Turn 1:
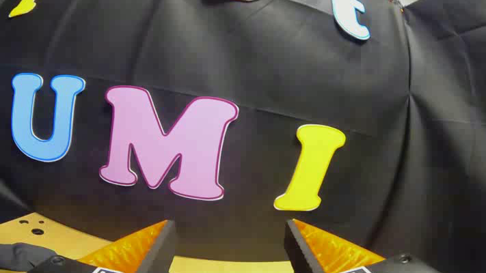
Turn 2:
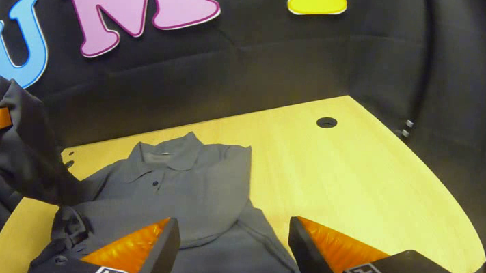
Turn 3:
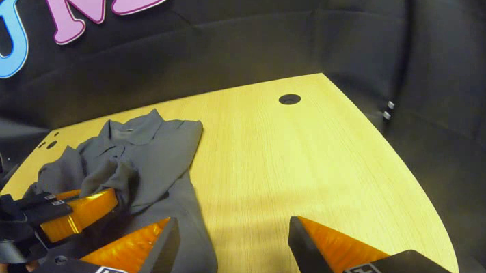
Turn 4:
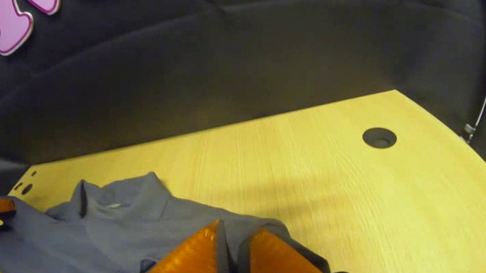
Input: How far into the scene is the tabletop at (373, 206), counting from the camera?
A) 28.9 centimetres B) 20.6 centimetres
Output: B)
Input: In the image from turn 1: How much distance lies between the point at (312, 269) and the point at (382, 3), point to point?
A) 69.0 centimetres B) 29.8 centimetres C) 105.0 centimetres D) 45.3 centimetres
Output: C)
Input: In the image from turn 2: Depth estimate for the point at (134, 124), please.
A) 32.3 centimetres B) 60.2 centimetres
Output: B)
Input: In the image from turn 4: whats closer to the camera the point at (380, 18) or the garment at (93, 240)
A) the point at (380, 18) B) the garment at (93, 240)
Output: B)
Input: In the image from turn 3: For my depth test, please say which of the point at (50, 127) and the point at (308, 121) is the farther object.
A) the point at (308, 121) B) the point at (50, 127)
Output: B)
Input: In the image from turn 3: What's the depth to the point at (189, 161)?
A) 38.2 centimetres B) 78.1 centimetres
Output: A)
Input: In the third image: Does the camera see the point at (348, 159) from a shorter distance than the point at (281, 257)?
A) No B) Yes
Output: A)
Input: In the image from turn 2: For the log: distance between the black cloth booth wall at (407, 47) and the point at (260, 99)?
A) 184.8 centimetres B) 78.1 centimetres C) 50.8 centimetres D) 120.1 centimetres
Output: C)
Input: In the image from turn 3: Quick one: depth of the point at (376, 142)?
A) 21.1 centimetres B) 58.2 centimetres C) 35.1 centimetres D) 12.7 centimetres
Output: C)
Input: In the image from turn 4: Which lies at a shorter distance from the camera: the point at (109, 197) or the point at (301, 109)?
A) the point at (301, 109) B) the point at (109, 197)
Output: B)
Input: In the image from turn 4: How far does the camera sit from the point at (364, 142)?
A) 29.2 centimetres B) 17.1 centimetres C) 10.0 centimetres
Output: A)
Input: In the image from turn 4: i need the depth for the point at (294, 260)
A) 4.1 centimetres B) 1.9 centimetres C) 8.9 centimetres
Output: C)
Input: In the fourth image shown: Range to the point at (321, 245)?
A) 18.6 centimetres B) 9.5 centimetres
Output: A)
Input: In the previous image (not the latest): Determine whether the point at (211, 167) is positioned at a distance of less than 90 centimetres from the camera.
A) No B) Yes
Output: B)
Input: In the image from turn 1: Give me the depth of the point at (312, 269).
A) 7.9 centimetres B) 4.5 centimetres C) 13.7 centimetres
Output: A)
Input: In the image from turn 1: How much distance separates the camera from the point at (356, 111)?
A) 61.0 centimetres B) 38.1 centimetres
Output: A)
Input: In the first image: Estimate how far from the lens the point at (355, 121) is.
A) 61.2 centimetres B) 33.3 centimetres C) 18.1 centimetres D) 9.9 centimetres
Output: A)
